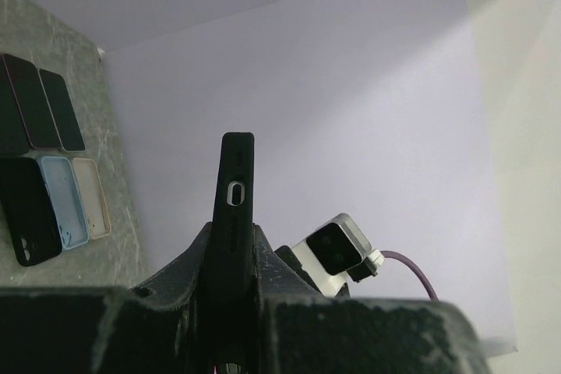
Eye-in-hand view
sensor-to-black phone at 22,70 distance (mm): 523
length (the black case at 15,171) (mm): 153
the black case at 15,171 depth from viewpoint (mm): 465
